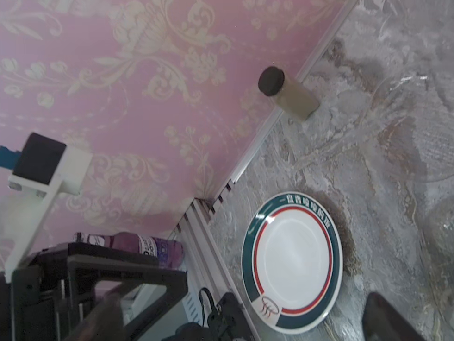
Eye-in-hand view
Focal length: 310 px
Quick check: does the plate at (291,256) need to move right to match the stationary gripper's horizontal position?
Nope
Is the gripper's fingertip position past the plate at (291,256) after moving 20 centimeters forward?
Nope
